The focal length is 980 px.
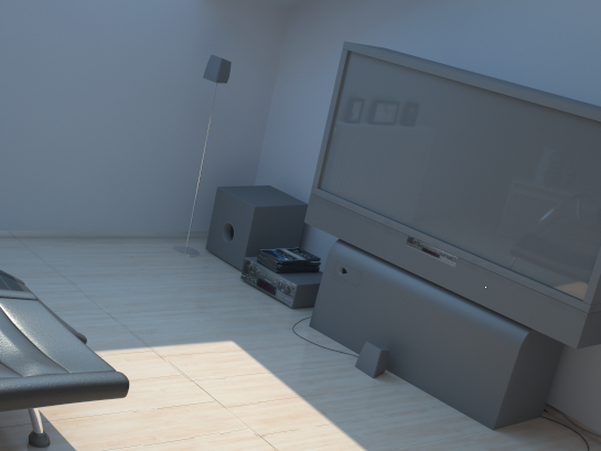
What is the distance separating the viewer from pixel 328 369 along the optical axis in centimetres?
458

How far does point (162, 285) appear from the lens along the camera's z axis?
5250 mm

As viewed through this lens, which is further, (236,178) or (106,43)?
(236,178)

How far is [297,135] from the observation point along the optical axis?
6112 mm

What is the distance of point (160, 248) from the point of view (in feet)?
19.3

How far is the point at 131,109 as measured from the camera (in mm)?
5711

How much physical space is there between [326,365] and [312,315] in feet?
1.66

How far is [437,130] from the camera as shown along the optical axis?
457 cm

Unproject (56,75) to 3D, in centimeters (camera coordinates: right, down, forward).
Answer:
(-132, -81, 536)

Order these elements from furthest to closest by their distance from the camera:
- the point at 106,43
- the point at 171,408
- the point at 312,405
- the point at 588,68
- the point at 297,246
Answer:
the point at 297,246 > the point at 106,43 > the point at 588,68 > the point at 312,405 > the point at 171,408

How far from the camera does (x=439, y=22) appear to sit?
5223mm

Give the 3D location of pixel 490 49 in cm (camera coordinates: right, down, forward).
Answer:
(95, -88, 496)

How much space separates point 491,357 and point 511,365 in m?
0.11

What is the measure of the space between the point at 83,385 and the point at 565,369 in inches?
114

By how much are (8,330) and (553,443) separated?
8.78ft

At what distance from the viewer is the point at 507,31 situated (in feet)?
16.0

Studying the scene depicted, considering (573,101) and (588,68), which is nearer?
(573,101)

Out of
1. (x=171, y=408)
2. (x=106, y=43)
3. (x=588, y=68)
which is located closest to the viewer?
(x=171, y=408)

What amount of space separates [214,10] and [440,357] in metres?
2.57

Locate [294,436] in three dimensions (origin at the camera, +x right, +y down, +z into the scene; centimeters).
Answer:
(-2, 83, 383)

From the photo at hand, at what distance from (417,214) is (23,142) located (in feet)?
7.27

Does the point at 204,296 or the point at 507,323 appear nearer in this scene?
the point at 507,323

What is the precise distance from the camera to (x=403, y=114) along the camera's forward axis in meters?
4.72
